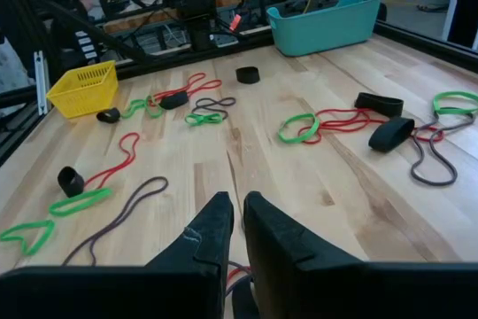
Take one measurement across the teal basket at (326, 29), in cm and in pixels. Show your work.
Actual size ≈ 19.1 cm
Edge pixels: (273, 33), (374, 22)
Size in the image = √((374 − 273)² + (33 − 22)²) = 102 px
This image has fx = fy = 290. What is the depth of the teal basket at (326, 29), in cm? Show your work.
Distance from the camera = focal length × actual size ÷ size in the image = 290 × 19.1 ÷ 102 = 54.3 cm
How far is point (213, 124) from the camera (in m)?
0.433
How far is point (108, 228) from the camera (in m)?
0.300
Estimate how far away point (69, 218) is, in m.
0.325
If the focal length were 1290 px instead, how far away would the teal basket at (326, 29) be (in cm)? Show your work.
Distance from the camera = focal length × actual size ÷ size in the image = 1290 × 19.1 ÷ 102 = 241.6 cm
